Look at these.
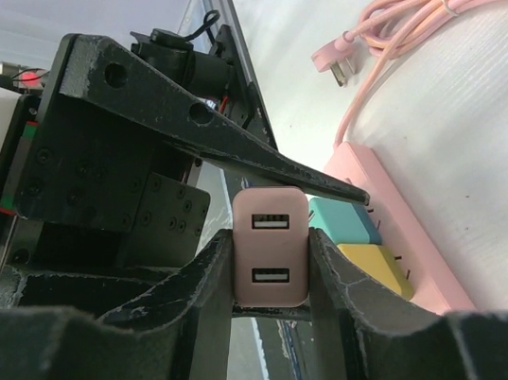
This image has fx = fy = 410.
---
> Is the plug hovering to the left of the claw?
no
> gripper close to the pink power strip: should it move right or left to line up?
right
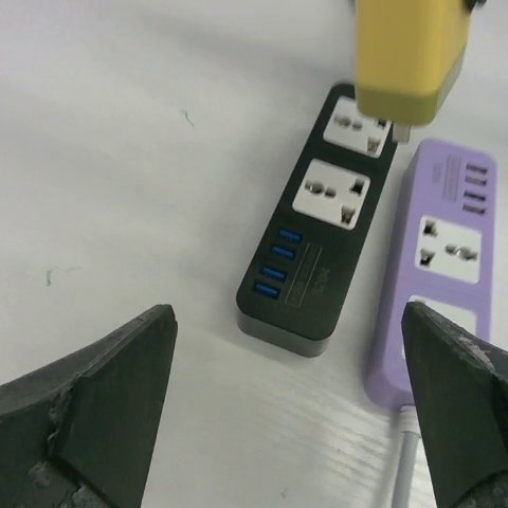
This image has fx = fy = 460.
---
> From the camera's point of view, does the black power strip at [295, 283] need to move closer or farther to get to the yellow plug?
closer
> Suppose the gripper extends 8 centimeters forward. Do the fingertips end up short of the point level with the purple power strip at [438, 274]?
no
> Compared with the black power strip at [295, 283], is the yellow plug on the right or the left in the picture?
right
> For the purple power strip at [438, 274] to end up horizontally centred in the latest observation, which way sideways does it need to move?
left
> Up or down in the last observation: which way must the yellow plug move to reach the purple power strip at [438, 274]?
down
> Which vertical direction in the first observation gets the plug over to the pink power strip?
down
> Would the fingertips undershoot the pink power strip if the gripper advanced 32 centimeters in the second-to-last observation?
no
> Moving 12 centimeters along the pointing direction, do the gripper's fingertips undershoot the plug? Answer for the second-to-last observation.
yes
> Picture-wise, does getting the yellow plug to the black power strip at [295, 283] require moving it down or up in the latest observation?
down
